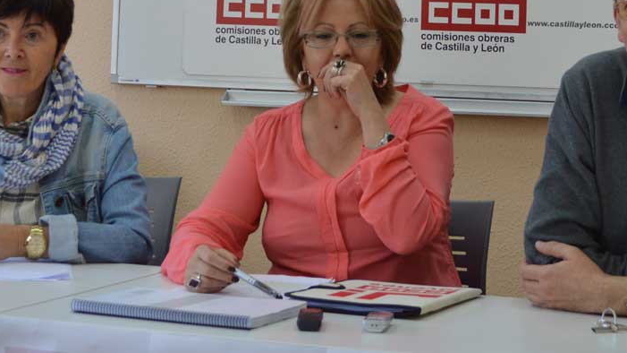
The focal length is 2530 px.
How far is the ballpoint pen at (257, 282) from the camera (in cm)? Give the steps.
Opposite edges: (232, 271), (283, 298)
Actual span parallel to the image plane: about 7.6 cm
Span in the image = sqrt((283 - 232)^2 + (298 - 271)^2) = 58 px
Distance from the camera = focal length * actual span / span in the image = 2530 * 7.6 / 58 = 331.5 cm
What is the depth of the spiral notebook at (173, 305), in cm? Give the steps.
Opposite edges: (80, 298), (290, 318)
Actual span parallel to the image plane: about 26.8 cm
Span in the image = sqrt((290 - 80)^2 + (318 - 298)^2) = 211 px
Distance from the camera = focal length * actual span / span in the image = 2530 * 26.8 / 211 = 321.3 cm
